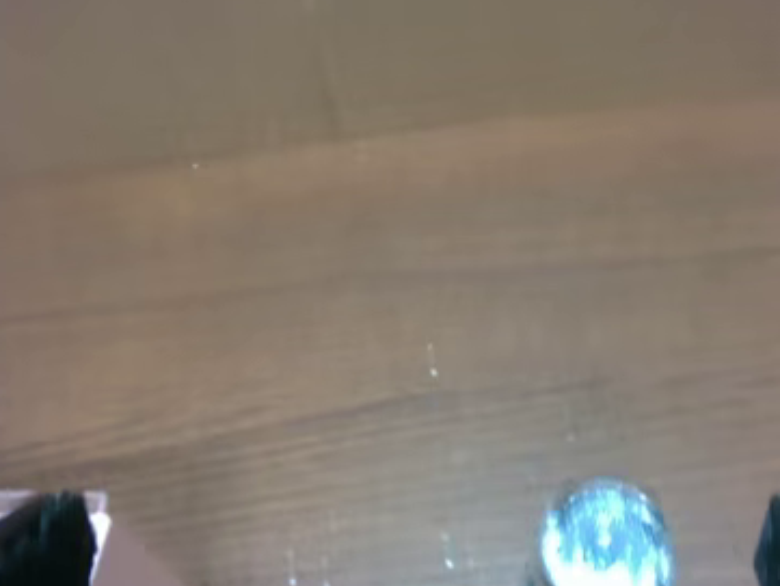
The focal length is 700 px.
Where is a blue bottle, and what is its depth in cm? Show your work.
Pixel: (608, 558)
Endpoints: (530, 571), (675, 571)
Apparent span = 675 - 530 = 145 px
True span ≈ 3.2 cm
Depth = focal length * true span / apparent span = 700 * 3.2 / 145 = 15.4 cm
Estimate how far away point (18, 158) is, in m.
0.594
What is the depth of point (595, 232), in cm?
46.2
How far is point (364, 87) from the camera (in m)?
0.545
